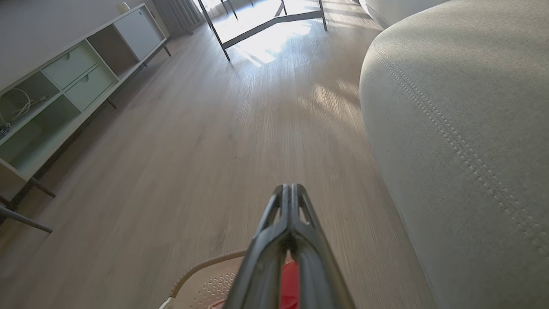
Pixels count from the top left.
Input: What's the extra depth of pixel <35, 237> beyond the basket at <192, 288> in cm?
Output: About 65.6 centimetres.
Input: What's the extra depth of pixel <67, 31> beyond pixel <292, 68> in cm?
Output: About 78.3 centimetres.
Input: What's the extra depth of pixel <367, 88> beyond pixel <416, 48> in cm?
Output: About 12.0 centimetres.
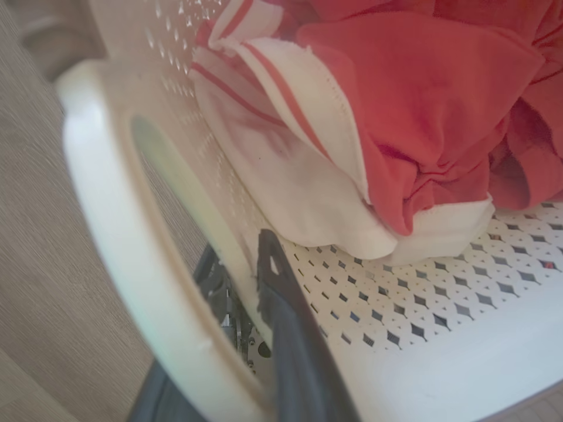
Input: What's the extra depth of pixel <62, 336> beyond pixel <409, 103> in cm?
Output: About 31.8 centimetres.
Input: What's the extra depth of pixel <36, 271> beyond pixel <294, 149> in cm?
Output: About 26.3 centimetres.
